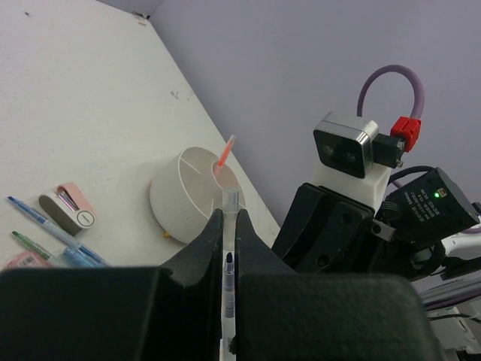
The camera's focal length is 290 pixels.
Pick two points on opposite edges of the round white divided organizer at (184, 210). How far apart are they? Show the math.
Physical size ≈ 14.3 cm
Edge pixels: (156, 216), (229, 168)
Size in the image = sqrt((229 - 156)^2 + (216 - 168)^2) = 87 px
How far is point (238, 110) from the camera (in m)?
0.804
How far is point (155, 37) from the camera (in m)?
0.790
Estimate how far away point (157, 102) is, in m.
0.639
